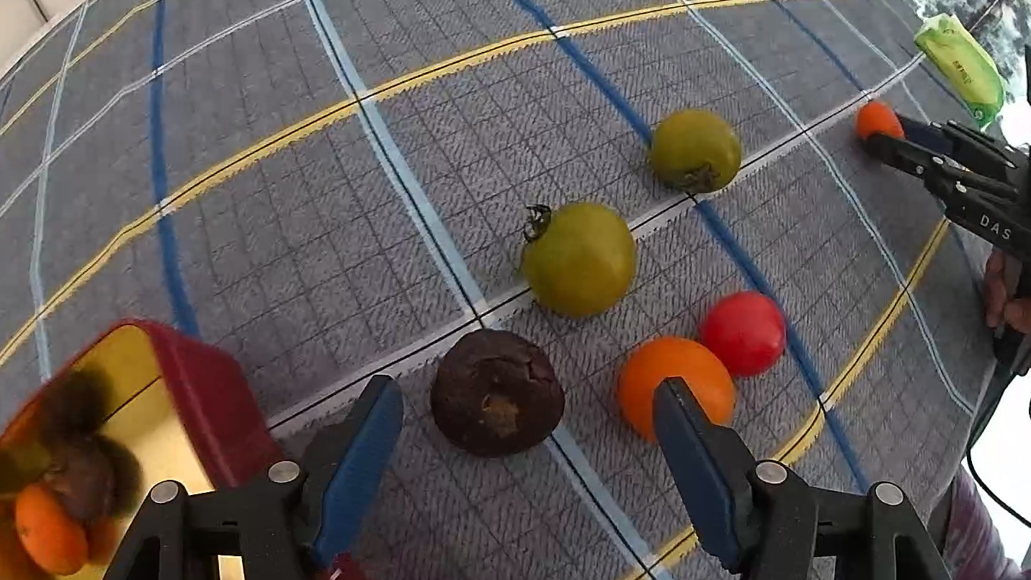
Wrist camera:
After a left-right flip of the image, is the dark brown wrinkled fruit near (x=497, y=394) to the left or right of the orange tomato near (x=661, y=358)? Right.
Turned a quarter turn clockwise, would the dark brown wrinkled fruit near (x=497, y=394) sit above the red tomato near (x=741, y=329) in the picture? Yes.
